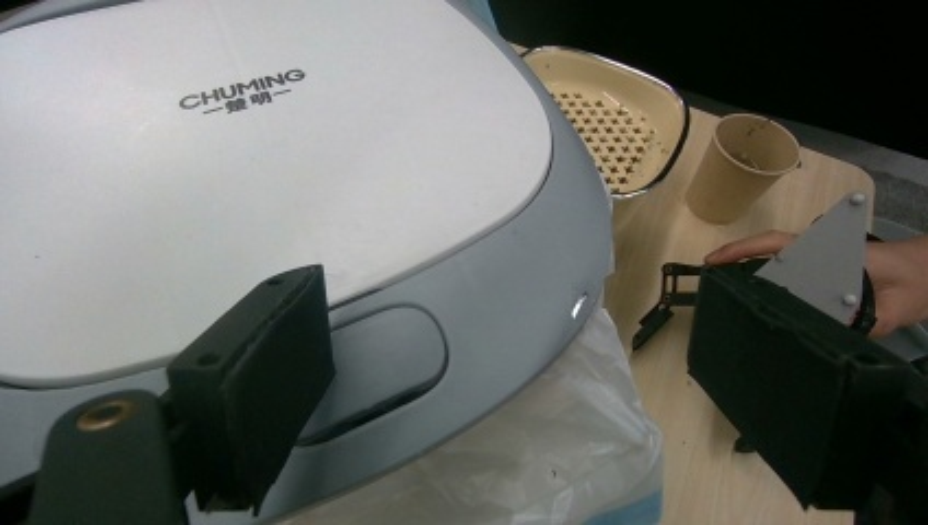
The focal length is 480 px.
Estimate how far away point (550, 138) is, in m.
0.14
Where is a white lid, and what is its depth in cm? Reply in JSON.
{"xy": [169, 202], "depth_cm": 12.2}
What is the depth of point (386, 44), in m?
0.16
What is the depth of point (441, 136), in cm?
13.9
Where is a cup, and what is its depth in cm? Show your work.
Location: (751, 152)
Opposite edges: (712, 138), (761, 194)
Size in the image = √((761 − 712)² + (194 − 138)²) = 74 px
True size ≈ 6.6 cm
Distance = focal length × true size / size in the image = 480 × 6.6 / 74 = 42.8 cm
